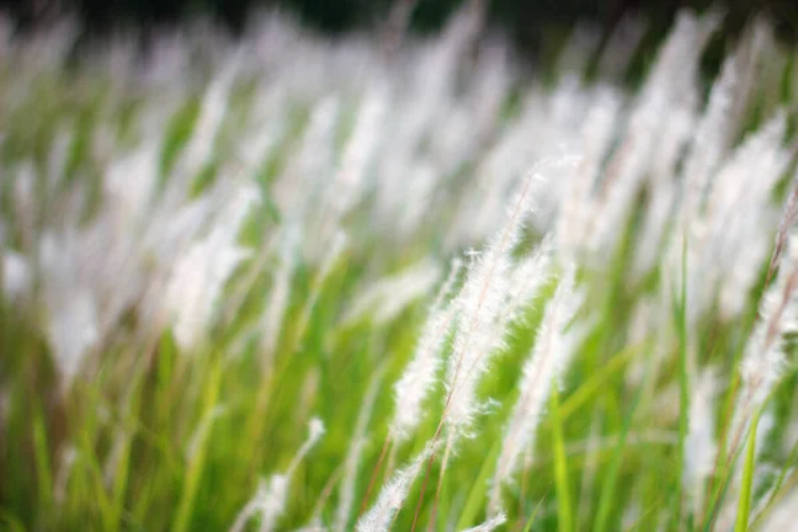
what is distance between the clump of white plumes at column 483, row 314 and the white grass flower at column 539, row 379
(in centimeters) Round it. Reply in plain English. The distance from the clump of white plumes at column 483, row 314 to the white grass flower at column 539, row 379 is 9 centimeters.
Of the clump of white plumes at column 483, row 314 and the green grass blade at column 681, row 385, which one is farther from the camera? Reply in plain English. Seen from the camera, of the green grass blade at column 681, row 385 and the clump of white plumes at column 483, row 314 the further one is the green grass blade.
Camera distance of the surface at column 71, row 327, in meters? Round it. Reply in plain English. In this image, the depth of the surface at column 71, row 327 is roughly 0.73 meters.
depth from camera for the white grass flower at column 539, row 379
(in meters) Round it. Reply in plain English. The white grass flower at column 539, row 379 sits 0.52 meters from the camera.
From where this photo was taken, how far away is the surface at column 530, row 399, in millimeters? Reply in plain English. The surface at column 530, row 399 lies at roughly 515 millimeters from the camera.
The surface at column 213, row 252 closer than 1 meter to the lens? yep
